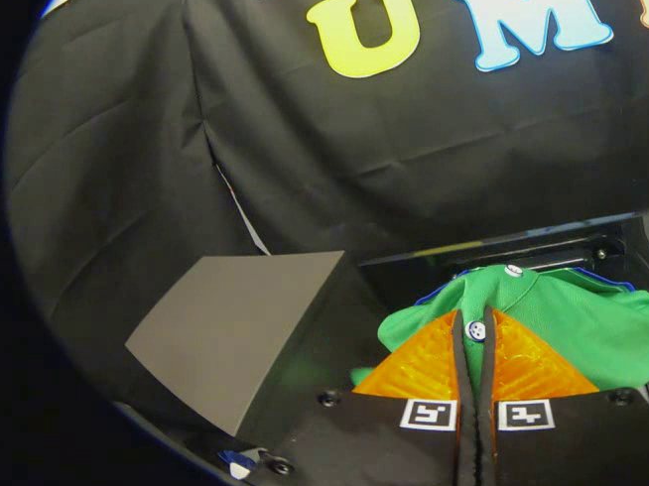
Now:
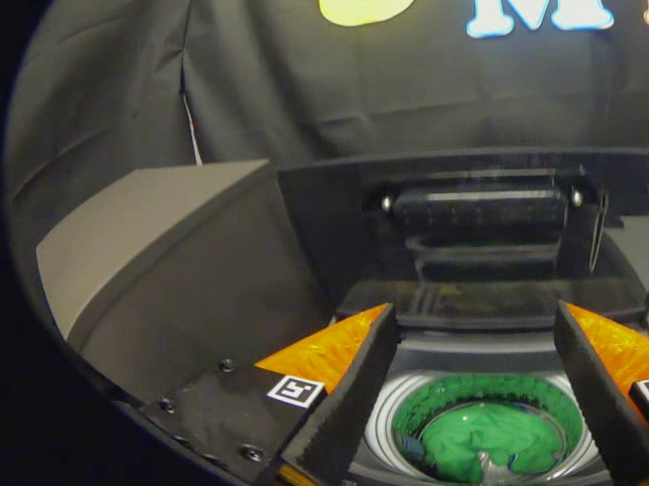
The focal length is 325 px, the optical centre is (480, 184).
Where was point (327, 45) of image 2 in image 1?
[346, 99]
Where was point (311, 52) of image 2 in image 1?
[331, 108]
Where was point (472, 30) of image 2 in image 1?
[482, 64]
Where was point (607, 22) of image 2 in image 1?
[608, 36]
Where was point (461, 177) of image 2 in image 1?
[517, 250]
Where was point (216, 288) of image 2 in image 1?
[337, 362]
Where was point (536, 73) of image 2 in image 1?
[551, 97]
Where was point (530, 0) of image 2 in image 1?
[530, 25]
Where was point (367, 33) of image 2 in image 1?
[382, 81]
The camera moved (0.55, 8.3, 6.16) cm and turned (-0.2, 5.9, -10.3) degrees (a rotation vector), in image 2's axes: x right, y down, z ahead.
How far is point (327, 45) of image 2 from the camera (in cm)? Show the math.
Same point in image 1: (346, 99)
Lens distortion: too large to triangulate
Estimated depth ≈ 75.6 cm
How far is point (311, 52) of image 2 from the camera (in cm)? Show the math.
Same point in image 1: (331, 108)
Lens distortion: too large to triangulate
Estimated depth ≈ 75.6 cm
